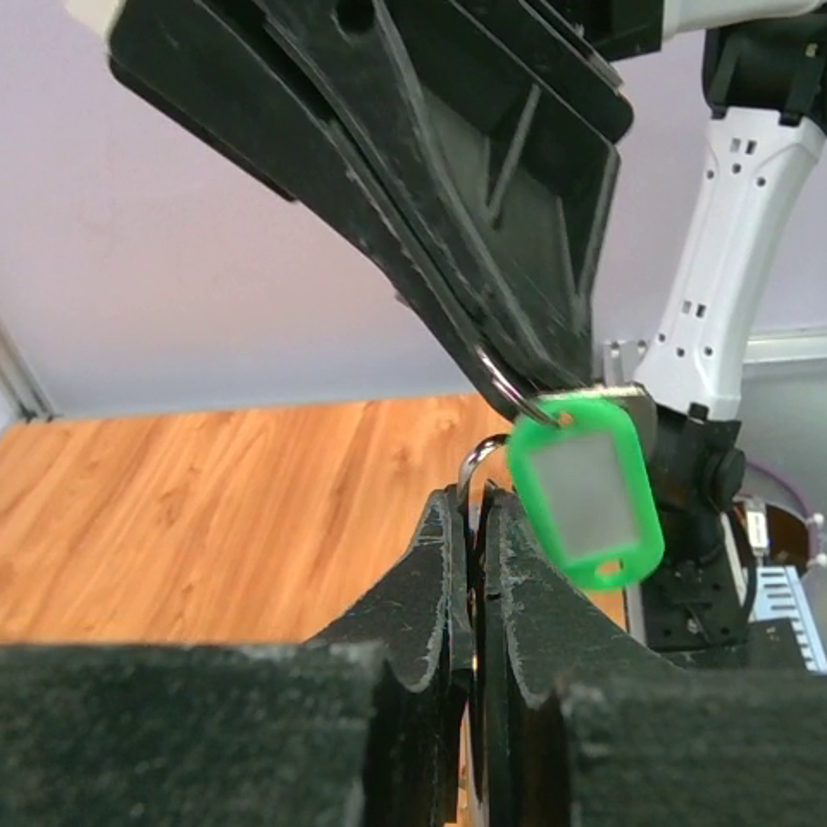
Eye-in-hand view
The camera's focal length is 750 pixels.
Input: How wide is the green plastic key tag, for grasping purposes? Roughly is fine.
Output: 20 mm.
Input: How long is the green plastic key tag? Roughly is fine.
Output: 32 mm.
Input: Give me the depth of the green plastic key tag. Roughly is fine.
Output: 117 mm.
